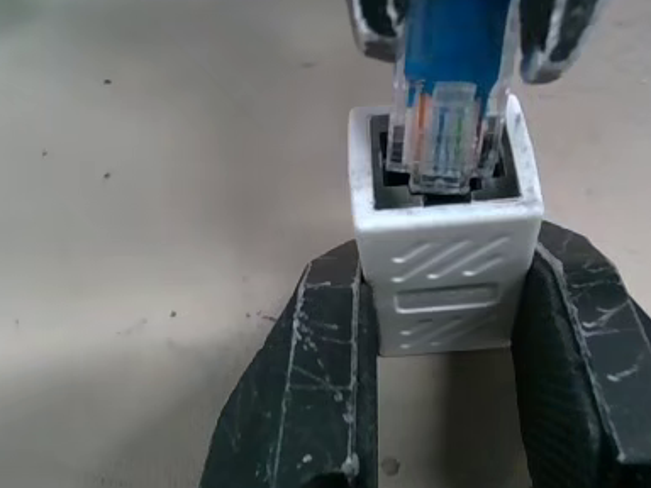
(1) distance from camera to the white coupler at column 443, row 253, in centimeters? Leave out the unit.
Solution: 7.4
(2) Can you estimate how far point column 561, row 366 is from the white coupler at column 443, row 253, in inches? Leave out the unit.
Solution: 0.7
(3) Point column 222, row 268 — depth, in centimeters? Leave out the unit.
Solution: 9.8
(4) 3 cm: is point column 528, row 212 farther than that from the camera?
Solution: yes
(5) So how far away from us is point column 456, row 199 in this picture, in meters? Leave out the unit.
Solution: 0.075
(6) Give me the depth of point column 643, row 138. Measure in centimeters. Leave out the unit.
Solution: 10.5
